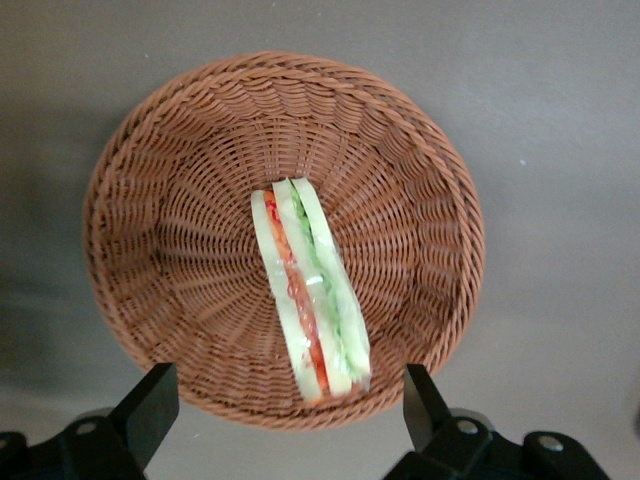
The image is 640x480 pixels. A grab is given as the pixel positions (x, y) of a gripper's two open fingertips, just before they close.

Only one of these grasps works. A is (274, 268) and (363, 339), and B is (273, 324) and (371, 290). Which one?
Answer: B

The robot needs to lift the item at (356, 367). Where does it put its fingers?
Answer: [[265, 319], [378, 290]]

